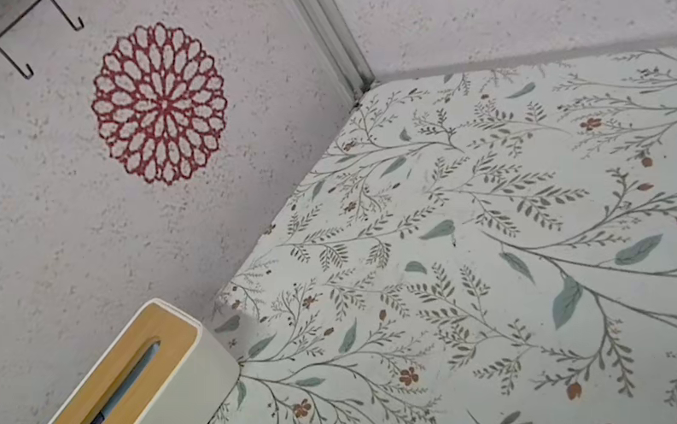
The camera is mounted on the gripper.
Query: What's the depth of the surface at (464,44) in this frame? Answer in mm. Roughly is fine. Spell it out.
Result: Six hundred ninety-five millimetres.
Query: Estimate the distance from the camera to the surface at (47,51). Answer in mm. Roughly is fine. Spell it out.
Result: Five hundred forty-two millimetres.
Query: So how far away from us is the surface at (352,355) in this picture? Answer in mm. Roughly is fine. Spell it out.
Result: Four hundred sixty-seven millimetres.
Query: How far is the surface at (39,236) from where the picture was taken? Answer in mm. Roughly is fine. Spell it out.
Result: Five hundred fifty-one millimetres.
Query: Do you think the surface at (637,284) or the surface at (249,308) is closer to the camera?
Result: The surface at (637,284).
Query: How far off is the surface at (39,55) from whoever took this picture? Answer in mm. Roughly is fine. Spell it out.
Result: Five hundred thirty-six millimetres.
Query: Give me the direct distance from the surface at (249,308) to the surface at (352,355). Answer in mm. Roughly is fine. Spell it out.
Result: One hundred forty-eight millimetres.
